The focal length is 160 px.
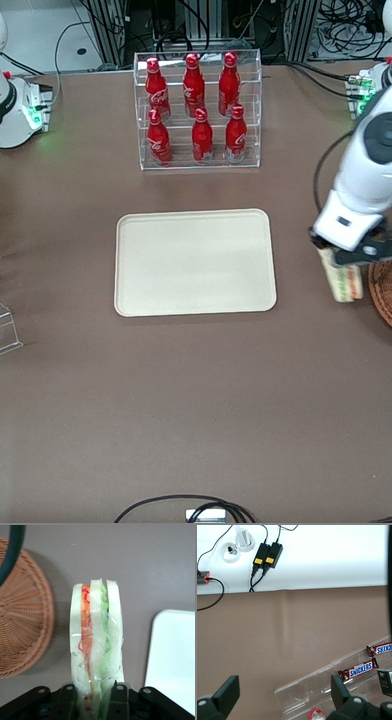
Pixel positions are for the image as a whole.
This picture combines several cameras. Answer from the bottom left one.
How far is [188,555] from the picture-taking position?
12.43 inches

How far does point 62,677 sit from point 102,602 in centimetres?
30.2

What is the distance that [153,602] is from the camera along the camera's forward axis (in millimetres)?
339

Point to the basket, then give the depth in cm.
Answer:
(11, 627), 37.4 cm

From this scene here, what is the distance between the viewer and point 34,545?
1.173ft

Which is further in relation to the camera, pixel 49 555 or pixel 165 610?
pixel 49 555

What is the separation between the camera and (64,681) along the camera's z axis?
0.394 meters

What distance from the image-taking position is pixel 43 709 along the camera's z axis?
0.106 meters

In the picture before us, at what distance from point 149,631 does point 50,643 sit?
235 mm

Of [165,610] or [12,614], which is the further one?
[12,614]

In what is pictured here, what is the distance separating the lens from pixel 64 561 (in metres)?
0.353

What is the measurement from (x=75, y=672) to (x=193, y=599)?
0.318m

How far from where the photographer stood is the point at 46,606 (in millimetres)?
311

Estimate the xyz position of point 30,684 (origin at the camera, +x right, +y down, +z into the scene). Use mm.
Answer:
(-167, 157, 408)

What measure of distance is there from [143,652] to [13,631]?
0.300 m

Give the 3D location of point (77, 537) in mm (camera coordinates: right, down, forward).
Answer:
(-43, -182, 343)

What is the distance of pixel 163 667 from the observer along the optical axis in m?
0.351

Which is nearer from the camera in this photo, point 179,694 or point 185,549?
point 185,549

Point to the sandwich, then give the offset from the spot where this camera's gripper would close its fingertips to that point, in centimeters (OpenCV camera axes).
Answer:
(96, 636), offset (-0.3, -4.3, -3.5)
